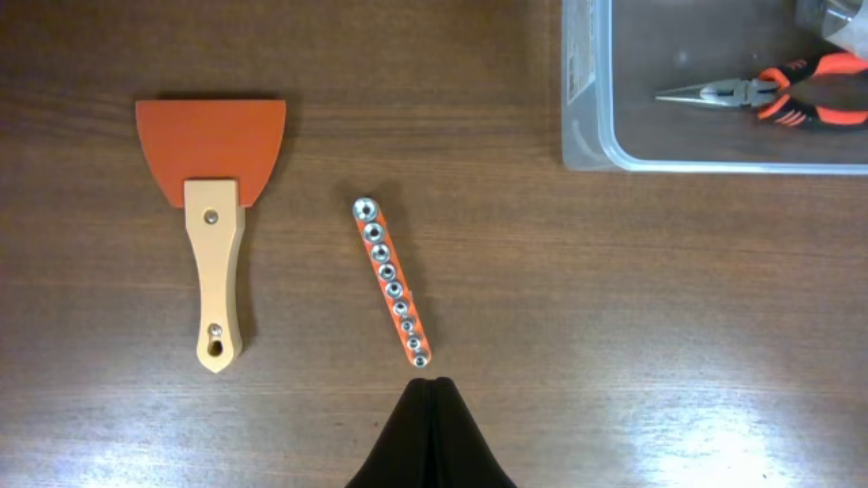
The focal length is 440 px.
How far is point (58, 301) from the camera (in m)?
0.305
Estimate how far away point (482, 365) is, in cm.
31.6
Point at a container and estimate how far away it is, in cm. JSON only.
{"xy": [648, 46], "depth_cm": 31.0}
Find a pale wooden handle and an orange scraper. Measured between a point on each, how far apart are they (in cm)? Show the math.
Pale wooden handle: pixel (214, 214), depth: about 29.2 cm
Orange scraper: pixel (212, 140), depth: about 29.0 cm
Difference across the image: about 4.9 cm
Depth difference = 29.2 - 29.0 = 0.2 cm
Total distance = sqrt(difference across the image^2 + depth difference^2) = sqrt(4.9^2 + 0.2^2) = 4.9 cm
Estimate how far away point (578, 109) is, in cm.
25.9
